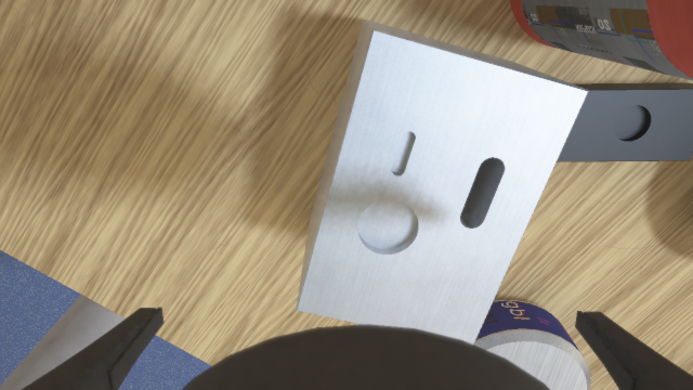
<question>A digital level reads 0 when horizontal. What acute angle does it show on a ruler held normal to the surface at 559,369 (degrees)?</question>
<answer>90</answer>
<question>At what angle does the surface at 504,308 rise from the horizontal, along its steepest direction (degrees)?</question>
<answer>90</answer>
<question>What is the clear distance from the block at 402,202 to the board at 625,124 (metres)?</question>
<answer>0.02</answer>
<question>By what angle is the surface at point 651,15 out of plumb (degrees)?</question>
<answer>1</answer>
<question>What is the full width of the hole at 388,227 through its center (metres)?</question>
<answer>0.02</answer>
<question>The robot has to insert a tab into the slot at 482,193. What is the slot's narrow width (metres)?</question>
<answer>0.01</answer>
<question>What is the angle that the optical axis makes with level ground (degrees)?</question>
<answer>68</answer>
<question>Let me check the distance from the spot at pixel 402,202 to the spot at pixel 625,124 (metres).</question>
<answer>0.13</answer>
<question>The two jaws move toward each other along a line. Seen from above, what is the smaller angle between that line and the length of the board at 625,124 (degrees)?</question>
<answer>0</answer>
